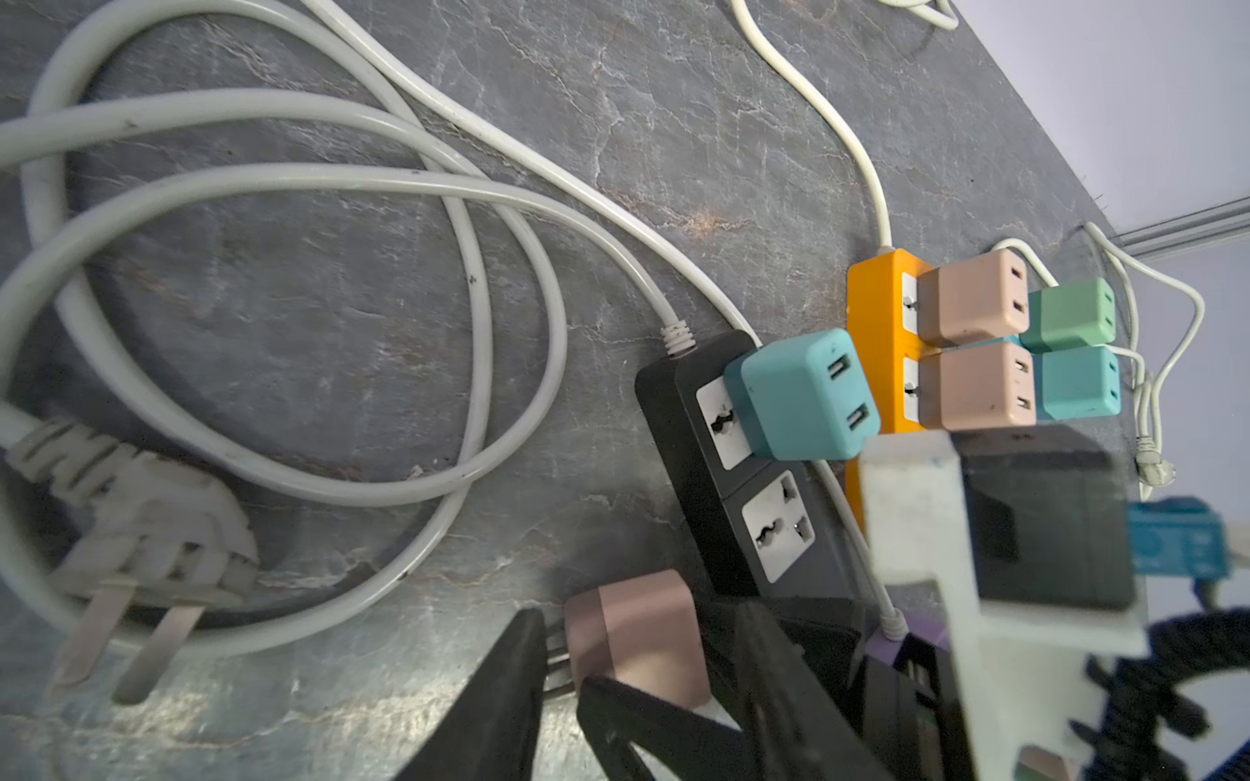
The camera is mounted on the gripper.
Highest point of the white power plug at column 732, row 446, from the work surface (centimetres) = 3
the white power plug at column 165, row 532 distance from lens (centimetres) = 10
